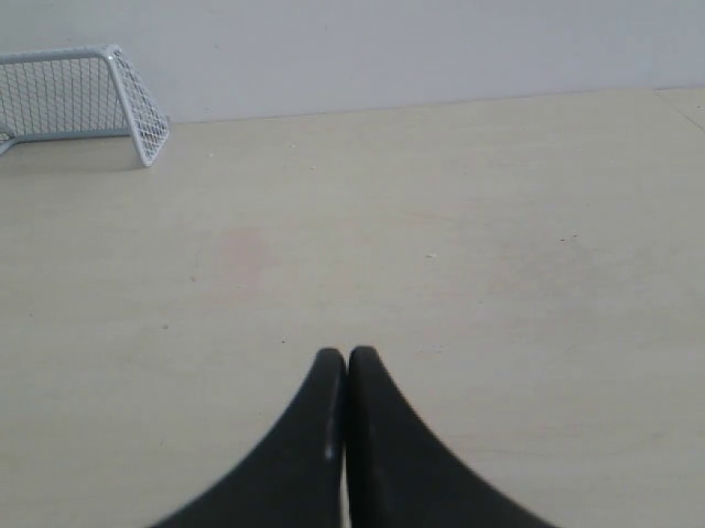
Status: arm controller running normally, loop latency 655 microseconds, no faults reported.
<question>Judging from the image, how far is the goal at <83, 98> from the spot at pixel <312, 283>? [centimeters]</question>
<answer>42.5 centimetres or so.</answer>
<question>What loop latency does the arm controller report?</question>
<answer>655 microseconds</answer>
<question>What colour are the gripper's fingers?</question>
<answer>Black or very dark grey</answer>
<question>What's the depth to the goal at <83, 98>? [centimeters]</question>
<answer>64.5 centimetres or so.</answer>
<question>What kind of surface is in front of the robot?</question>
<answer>A plain, pale beige surface with small marks</answer>
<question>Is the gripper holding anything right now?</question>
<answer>No, the gripper isn't holding anything.</answer>
